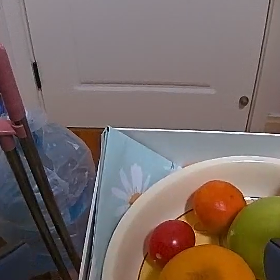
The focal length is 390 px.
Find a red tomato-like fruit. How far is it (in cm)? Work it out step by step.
Location: (173, 241)
Endpoints: (146, 256), (190, 225)
Span in the image = sqrt((190 - 146)**2 + (256 - 225)**2) = 54 px
Physical span ~ 3.5 cm
Depth = focal length * physical span / span in the image = 390 * 3.5 / 54 = 25.3 cm
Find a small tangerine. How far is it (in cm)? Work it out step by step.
Location: (217, 205)
Endpoints: (199, 229), (230, 183)
Span in the image = sqrt((230 - 199)**2 + (229 - 183)**2) = 55 px
Physical span ~ 3.9 cm
Depth = focal length * physical span / span in the image = 390 * 3.9 / 55 = 27.7 cm
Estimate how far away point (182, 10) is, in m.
1.131
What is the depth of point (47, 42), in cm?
123.1
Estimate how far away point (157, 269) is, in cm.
25.4
